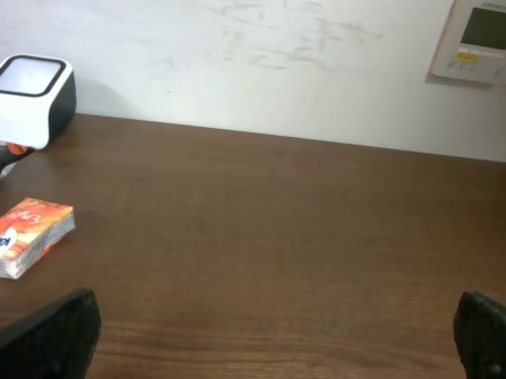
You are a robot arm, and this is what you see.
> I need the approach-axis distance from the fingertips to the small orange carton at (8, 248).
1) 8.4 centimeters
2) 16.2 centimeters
2
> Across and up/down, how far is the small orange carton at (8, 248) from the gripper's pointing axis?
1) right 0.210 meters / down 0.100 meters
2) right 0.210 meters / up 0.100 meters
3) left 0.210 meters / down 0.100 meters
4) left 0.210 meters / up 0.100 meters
3
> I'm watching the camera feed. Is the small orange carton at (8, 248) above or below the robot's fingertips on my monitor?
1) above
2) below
1
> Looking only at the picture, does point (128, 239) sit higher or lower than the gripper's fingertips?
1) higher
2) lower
1
